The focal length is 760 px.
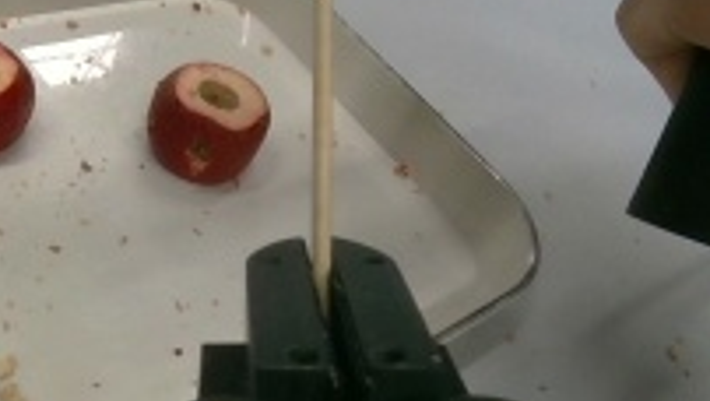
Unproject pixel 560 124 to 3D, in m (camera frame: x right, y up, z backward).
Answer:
(0.073, 0.027, -0.294)

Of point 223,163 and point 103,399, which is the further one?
point 223,163

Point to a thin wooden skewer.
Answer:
(325, 51)

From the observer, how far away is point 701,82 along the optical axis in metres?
0.151

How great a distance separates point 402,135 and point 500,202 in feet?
0.117

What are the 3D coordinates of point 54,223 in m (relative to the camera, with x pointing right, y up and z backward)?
(-0.068, -0.005, -0.163)

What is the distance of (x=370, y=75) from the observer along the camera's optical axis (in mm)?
236

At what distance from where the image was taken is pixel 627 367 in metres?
0.218

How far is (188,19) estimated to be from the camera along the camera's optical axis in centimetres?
23.8

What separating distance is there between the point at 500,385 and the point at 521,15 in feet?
0.655

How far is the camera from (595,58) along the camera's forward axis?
0.346 metres

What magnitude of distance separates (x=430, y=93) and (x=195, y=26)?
0.085m

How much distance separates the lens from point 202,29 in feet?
0.779

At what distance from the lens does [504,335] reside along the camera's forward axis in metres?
0.206

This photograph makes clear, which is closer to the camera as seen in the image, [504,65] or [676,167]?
[676,167]

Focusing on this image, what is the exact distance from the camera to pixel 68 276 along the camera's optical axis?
15.6 cm

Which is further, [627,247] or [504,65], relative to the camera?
[504,65]
